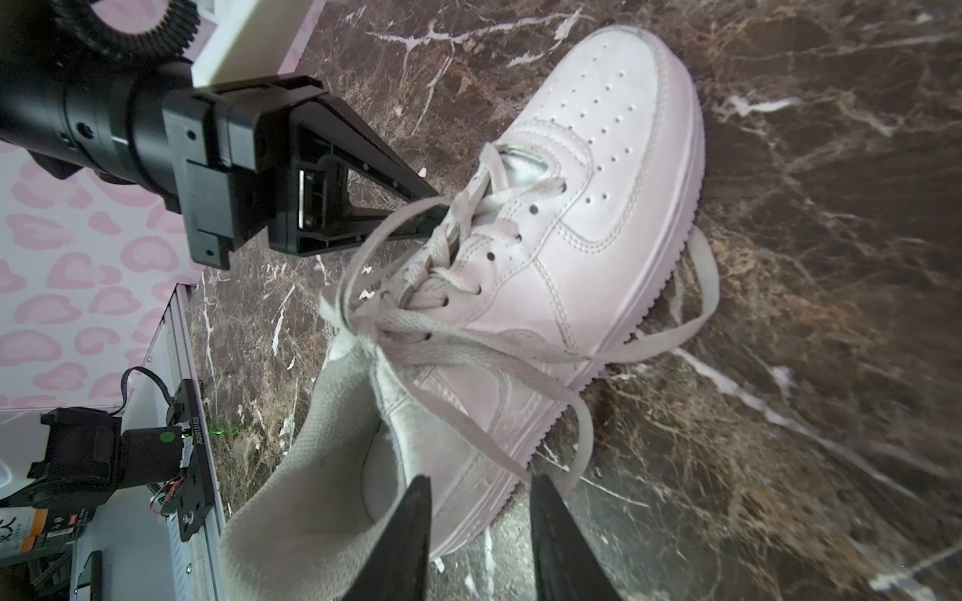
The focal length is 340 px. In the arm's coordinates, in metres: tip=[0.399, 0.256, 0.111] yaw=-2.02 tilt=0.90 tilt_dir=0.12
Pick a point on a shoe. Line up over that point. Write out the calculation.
Shoe: at (499, 318)
Where the gripper would land: (578, 450)
Offset right in the image: about -0.009 m
Offset up in the image: about 0.052 m
Image right, in the arm's axes = (cos(yaw), sin(yaw)) = (cos(-2.02), sin(-2.02)) = (-0.434, -0.901)
Image up, in the arm's axes = (-sin(yaw), cos(yaw)) = (0.901, -0.434)
Move = offset right * image right + offset up * image up = -0.009 * (-0.434, -0.901) + 0.052 * (0.901, -0.434) = (0.051, -0.014) m
New position = tip + move = (0.399, 0.256) + (0.051, -0.014) = (0.450, 0.242) m
Length of the move = sqrt(0.051^2 + (-0.014)^2) = 0.053 m
Already lined up (within 0.02 m)? 0.053 >= 0.02, so no
